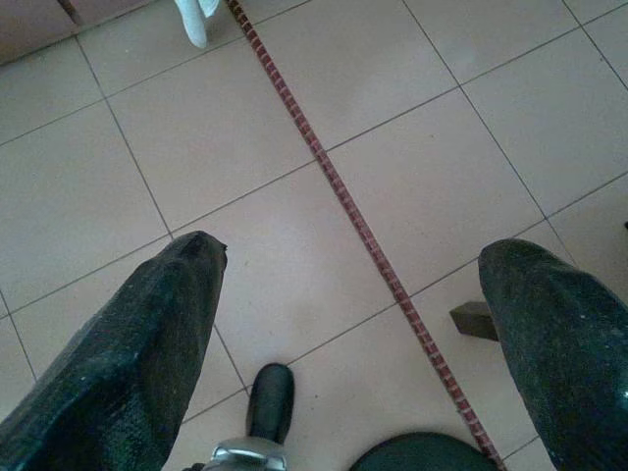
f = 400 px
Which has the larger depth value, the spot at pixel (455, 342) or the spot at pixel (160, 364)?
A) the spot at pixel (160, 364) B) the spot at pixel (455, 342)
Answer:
B
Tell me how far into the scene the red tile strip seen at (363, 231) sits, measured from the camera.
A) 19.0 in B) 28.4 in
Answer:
B
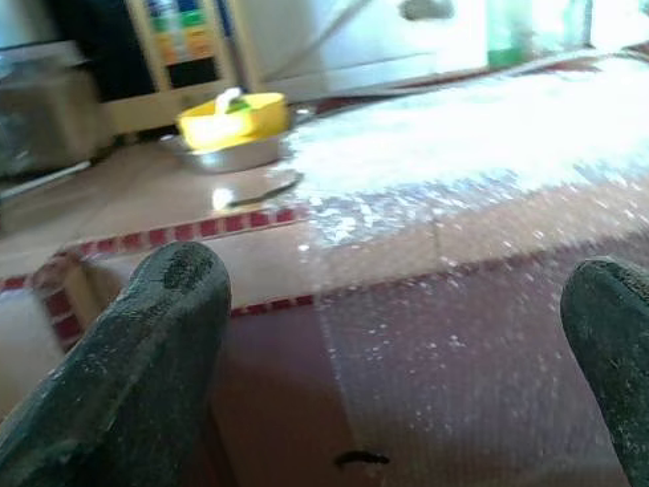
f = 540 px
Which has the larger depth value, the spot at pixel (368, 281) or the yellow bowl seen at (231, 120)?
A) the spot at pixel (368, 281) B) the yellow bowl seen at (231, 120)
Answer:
B
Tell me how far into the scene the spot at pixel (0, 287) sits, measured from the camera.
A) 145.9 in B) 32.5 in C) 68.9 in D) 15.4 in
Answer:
D
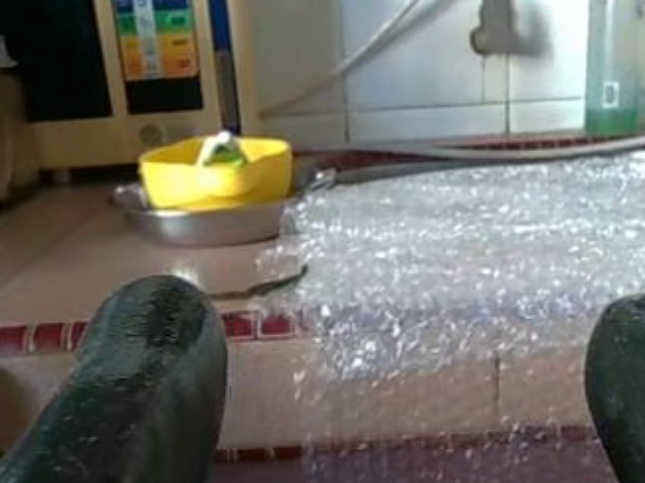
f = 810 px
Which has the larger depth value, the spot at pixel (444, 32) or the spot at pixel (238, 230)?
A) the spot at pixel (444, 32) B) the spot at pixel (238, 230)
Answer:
A
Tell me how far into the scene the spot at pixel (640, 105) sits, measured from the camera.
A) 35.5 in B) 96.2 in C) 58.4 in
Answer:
A
